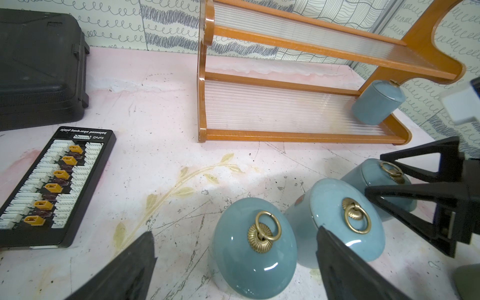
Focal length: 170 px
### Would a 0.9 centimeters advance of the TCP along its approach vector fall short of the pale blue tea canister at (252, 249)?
Yes.

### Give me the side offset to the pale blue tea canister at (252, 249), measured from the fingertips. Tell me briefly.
Measured left/right from the fingertips, the pale blue tea canister at (252, 249) sits 0.5 inches right.

